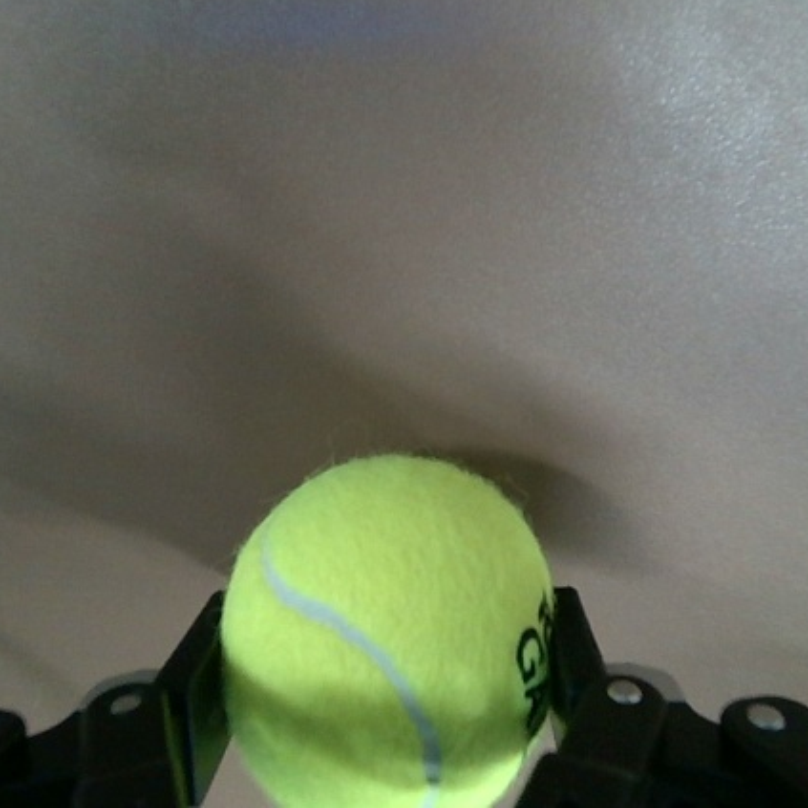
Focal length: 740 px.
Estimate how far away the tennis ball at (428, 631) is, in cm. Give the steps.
Real span ≈ 5.7 cm
Opposite edges: (220, 631), (549, 631)
Apparent span = 549 - 220 = 329 px
Depth = focal length * real span / apparent span = 740 * 5.7 / 329 = 12.8 cm
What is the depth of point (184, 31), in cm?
13.8
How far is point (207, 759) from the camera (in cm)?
12.6
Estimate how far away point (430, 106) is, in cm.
14.0
